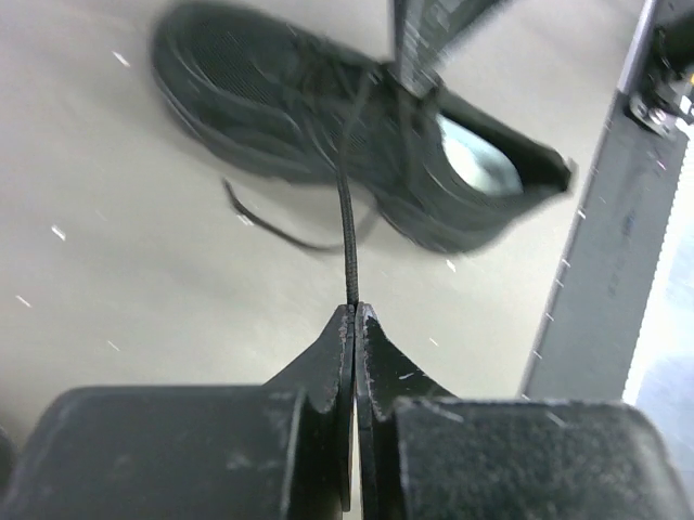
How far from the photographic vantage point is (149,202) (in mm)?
283

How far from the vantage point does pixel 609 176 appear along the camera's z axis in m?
0.433

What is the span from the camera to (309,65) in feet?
0.794

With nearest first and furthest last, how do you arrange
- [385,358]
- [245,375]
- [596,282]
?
[385,358]
[245,375]
[596,282]

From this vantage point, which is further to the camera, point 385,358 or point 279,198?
point 279,198

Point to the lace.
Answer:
[347, 217]

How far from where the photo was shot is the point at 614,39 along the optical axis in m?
0.452

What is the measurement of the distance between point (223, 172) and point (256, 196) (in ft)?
0.091

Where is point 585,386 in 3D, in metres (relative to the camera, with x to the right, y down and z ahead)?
(0.222, 0.120, 0.401)

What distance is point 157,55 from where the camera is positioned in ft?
0.798

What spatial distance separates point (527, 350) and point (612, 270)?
0.426 feet

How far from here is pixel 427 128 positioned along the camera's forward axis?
236mm

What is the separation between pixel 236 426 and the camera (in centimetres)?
3.2

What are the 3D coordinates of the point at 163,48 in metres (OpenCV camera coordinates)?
(-0.108, -0.121, 0.240)

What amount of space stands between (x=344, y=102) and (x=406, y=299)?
0.552 feet

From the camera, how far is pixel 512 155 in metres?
0.295

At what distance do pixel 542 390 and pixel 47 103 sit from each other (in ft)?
1.457

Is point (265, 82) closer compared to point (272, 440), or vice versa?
point (272, 440)
